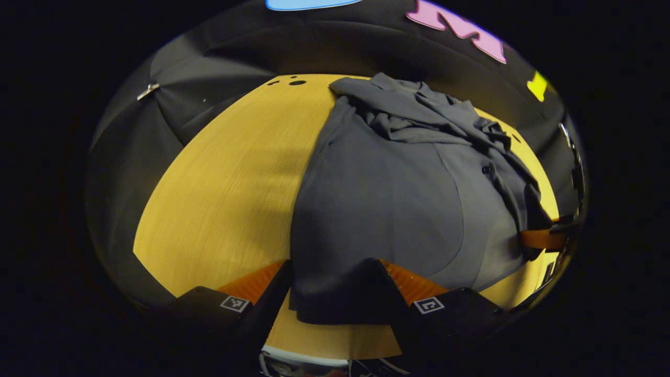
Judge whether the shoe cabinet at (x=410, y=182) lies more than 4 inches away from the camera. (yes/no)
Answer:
shoe cabinet not found
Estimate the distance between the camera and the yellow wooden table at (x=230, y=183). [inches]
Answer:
7.5
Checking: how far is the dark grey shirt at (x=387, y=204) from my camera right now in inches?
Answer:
6.6
